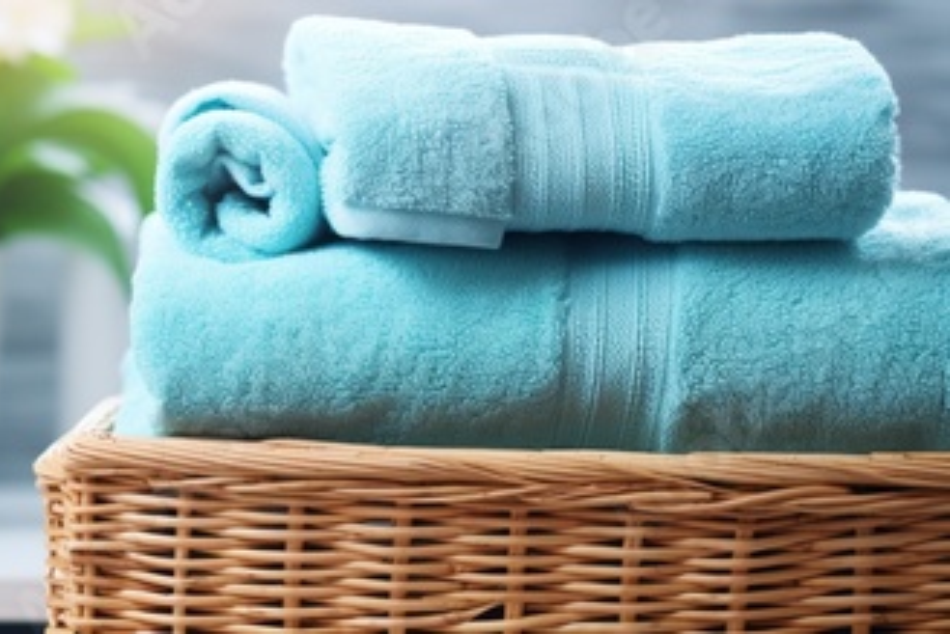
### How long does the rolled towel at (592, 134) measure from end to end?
0.28 metres

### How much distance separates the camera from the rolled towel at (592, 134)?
1.58 metres

